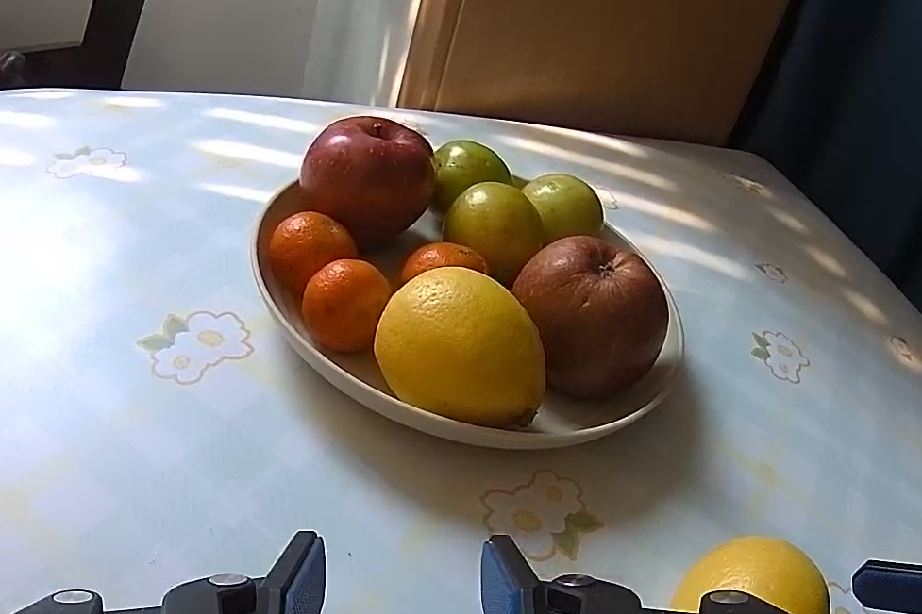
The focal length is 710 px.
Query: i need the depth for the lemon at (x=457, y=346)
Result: 0.235 m.
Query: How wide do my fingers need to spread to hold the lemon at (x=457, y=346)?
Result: 0.061 m.
